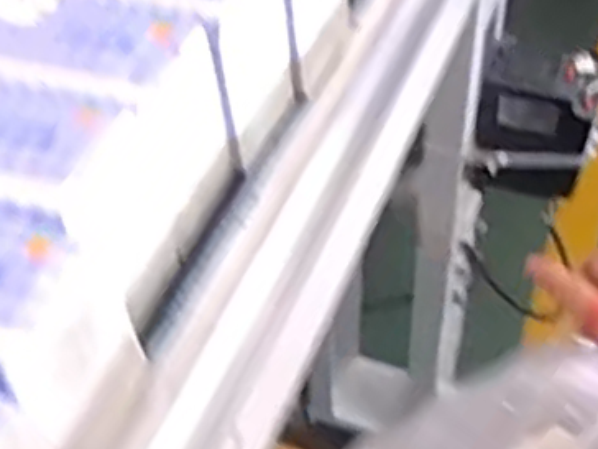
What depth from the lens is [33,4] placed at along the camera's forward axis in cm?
43.1

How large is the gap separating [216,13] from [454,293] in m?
0.671

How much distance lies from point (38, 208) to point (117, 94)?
0.203 ft

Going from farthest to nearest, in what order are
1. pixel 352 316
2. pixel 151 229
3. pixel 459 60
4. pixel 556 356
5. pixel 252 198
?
pixel 352 316, pixel 459 60, pixel 556 356, pixel 252 198, pixel 151 229

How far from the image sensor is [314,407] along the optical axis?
4.248ft

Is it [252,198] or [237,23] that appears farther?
[252,198]

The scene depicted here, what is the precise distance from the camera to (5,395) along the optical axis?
0.303 m

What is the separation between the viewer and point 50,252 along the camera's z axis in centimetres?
32.9

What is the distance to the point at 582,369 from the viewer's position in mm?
537

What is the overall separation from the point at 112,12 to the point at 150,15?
0.017 m

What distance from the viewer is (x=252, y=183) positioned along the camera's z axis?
1.594ft

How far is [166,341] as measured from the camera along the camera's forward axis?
420mm

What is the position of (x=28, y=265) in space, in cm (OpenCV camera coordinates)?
(-8.7, 1.3, 32.6)

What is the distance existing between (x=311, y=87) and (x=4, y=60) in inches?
6.51

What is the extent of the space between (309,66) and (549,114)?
390mm

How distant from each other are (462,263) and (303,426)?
0.408 meters

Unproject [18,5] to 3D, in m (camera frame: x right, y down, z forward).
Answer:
(-0.117, -0.092, 0.430)

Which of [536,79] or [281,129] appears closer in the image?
[281,129]

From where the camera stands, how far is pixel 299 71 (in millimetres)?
498

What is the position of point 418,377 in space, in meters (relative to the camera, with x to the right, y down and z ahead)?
(0.137, 0.176, 1.142)

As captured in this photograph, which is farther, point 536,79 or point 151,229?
point 536,79

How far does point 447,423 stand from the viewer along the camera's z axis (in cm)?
51.0

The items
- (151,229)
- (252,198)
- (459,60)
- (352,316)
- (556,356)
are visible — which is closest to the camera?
(151,229)
